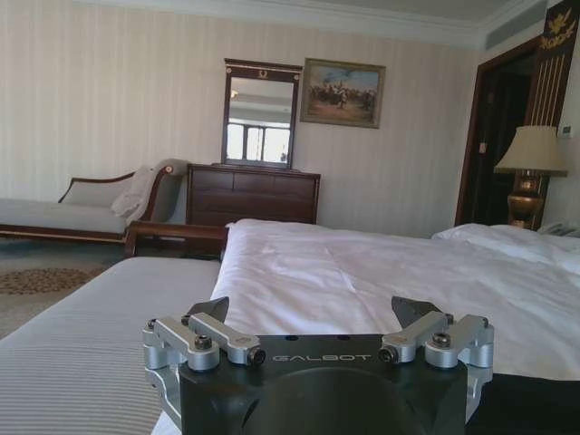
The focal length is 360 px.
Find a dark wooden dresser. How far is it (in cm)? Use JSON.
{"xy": [227, 194], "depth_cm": 310.5}
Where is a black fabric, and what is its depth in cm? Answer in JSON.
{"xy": [518, 405], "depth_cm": 39.5}
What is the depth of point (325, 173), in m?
3.63
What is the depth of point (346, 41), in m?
3.47
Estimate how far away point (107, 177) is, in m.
3.47
